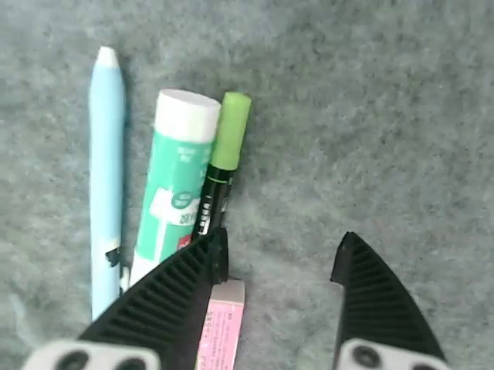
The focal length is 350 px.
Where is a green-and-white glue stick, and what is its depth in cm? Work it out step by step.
Position in the image: (173, 177)
Edges: (146, 185), (200, 193)
Apparent size = √((200 − 146)² + (193 − 185)²) = 55 px
Actual size ≈ 1.8 cm
Distance from the camera = focal length × actual size ÷ apparent size = 350 × 1.8 ÷ 55 = 11.5 cm
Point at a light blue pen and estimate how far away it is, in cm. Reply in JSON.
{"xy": [106, 169], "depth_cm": 11.9}
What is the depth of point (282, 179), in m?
0.128
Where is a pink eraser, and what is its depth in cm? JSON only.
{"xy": [219, 324], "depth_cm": 13.8}
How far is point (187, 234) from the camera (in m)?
0.128
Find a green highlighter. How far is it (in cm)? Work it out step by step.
Position in the image: (225, 153)
Edges: (207, 233), (239, 92)
Apparent size = √((239 − 207)² + (233 − 92)²) = 145 px
Actual size ≈ 5.3 cm
Distance from the camera = focal length × actual size ÷ apparent size = 350 × 5.3 ÷ 145 = 12.8 cm
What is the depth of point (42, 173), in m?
0.132
